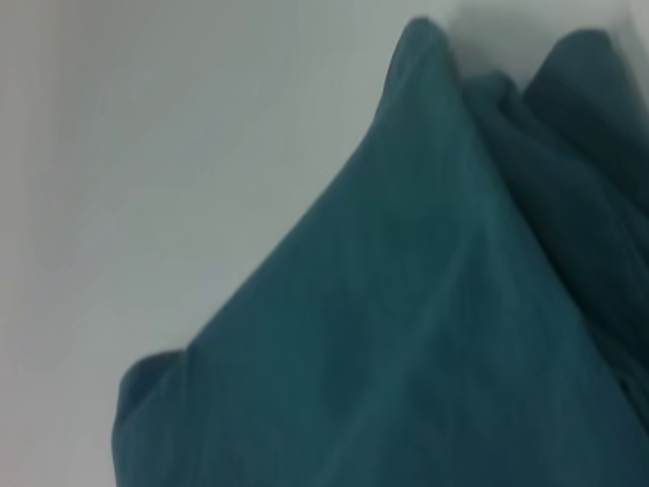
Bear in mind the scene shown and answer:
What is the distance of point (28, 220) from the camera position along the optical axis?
0.76 metres

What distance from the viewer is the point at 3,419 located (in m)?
0.69

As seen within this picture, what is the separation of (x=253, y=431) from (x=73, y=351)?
32.1cm

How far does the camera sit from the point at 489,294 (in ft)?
0.76

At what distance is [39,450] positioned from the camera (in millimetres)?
615

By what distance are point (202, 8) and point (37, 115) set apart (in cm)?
30.7

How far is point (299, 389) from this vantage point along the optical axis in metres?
0.30

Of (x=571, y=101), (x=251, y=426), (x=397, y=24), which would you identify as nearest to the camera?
(x=571, y=101)

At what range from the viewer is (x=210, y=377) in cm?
34.8

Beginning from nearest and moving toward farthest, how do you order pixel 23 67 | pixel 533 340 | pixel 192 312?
pixel 533 340, pixel 192 312, pixel 23 67

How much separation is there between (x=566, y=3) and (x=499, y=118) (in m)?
0.06

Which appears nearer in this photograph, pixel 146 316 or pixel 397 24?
pixel 397 24

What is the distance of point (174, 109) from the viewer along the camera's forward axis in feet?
1.83

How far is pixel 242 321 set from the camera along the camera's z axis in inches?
13.35

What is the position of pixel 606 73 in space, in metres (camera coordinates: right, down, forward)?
(0.085, -0.052, 0.274)

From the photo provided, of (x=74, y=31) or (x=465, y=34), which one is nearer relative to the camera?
(x=465, y=34)

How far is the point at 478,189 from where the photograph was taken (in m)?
0.25

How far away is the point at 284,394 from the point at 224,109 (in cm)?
23.4

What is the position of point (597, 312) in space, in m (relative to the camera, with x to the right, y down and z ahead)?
(0.068, 0.017, 0.225)

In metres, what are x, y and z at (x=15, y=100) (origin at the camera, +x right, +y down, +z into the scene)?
(-0.300, -0.140, 0.882)

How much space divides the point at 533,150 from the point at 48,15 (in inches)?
27.55

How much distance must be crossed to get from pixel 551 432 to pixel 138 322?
36.1cm
